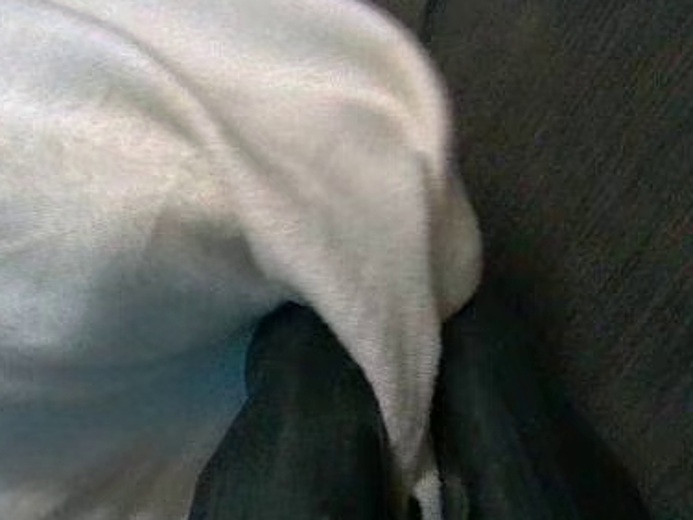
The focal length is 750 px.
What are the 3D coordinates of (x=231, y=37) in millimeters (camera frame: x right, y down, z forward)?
(-14, -26, 89)

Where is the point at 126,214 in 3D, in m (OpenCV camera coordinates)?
(-0.022, -0.004, 0.073)

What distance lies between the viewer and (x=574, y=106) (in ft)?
0.364

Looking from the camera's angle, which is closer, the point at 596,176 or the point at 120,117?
the point at 120,117

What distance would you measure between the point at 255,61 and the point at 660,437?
0.065 meters

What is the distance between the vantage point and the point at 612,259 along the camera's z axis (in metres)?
0.100

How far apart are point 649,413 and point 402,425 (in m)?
0.039

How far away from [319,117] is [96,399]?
40mm

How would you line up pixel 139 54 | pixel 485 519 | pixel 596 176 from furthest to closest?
pixel 596 176, pixel 139 54, pixel 485 519

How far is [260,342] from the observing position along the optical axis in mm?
71

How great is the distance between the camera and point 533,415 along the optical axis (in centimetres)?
6.6

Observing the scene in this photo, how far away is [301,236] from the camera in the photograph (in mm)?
71

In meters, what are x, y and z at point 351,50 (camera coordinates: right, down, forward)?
(0.001, -0.024, 0.087)

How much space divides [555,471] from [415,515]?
15 millimetres

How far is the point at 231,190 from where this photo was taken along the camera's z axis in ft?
0.245

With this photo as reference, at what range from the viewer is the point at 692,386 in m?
0.088

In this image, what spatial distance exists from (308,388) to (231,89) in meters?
0.038

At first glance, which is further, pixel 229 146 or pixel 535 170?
pixel 535 170

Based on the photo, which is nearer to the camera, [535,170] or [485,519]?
[485,519]

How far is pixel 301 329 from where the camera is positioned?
0.070 metres

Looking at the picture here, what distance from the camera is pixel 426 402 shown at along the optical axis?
0.070m

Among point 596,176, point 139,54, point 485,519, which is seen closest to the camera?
point 485,519
